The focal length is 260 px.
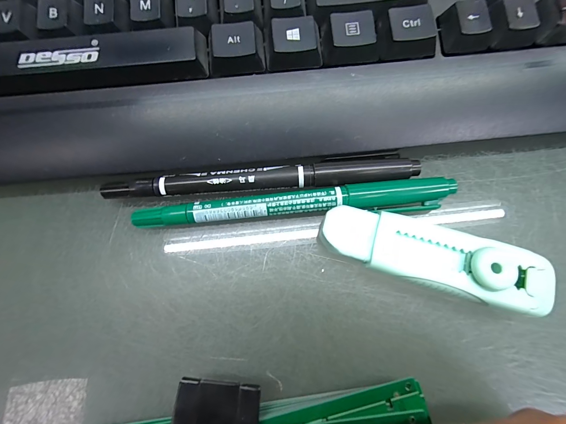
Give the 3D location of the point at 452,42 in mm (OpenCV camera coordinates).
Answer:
(70, -70, 106)

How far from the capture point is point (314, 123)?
11.1cm

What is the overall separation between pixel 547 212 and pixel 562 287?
33 millimetres

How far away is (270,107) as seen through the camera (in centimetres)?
10.9

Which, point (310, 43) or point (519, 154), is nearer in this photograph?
point (310, 43)

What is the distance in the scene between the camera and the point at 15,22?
0.103 m

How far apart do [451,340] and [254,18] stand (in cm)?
15.3

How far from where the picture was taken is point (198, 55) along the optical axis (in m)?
0.103

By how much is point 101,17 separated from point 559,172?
0.213 m

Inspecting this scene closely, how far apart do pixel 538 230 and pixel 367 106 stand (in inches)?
3.73

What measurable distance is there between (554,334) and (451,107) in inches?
4.04

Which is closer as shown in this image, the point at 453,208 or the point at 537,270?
the point at 537,270

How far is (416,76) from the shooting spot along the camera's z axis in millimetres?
110

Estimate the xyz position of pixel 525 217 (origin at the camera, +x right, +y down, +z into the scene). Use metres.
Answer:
(0.110, 0.002, 0.116)

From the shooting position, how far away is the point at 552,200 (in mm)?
117

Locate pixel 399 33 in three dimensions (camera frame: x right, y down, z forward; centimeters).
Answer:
(4.7, -7.1, 10.2)

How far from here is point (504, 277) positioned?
9.1 centimetres

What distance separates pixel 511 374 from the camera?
10.1 centimetres

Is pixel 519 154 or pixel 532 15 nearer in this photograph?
pixel 532 15

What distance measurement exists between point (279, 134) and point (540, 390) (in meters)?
0.145

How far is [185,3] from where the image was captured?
0.344 feet
